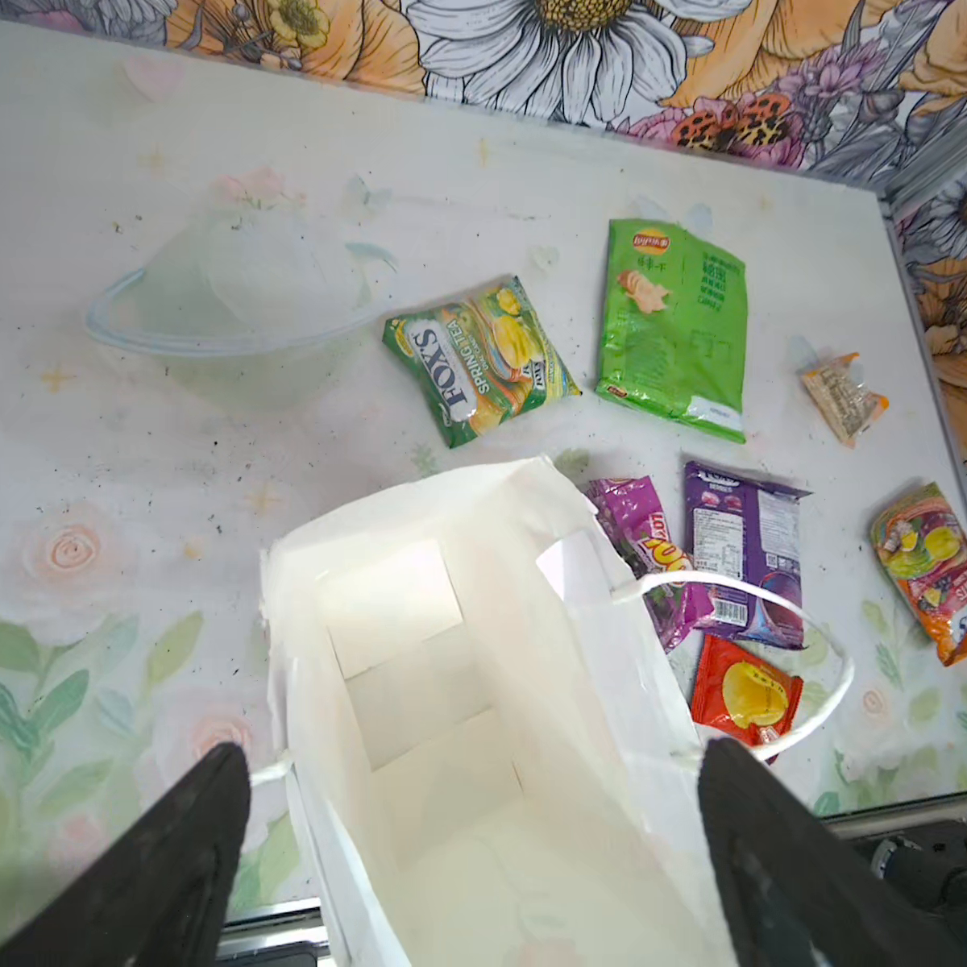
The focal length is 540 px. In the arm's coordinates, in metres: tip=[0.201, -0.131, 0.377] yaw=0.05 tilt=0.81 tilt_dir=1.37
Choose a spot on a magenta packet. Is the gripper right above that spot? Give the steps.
Magenta packet: at (624, 498)
Going straight down, the gripper lands at: (359, 684)
Offset right in the picture ≈ 0.212 m
Offset up in the picture ≈ 0.139 m
Picture right, in the arm's axes = (cos(yaw), sin(yaw)) = (cos(0.05), sin(0.05)) = (0.999, 0.050)
Picture up, in the arm's axes = (-sin(yaw), cos(yaw)) = (-0.050, 0.999)
Move = offset right · picture right + offset up · picture up = 0.212 · (0.999, 0.050) + 0.139 · (-0.050, 0.999) = (0.205, 0.149) m
Goal = tip + move = (0.201, -0.131) + (0.205, 0.149) = (0.406, 0.018) m
Length of the move = √(0.205² + 0.149²) = 0.253 m
Lined up (within 0.02 m)? 0.253 ≥ 0.02, so no
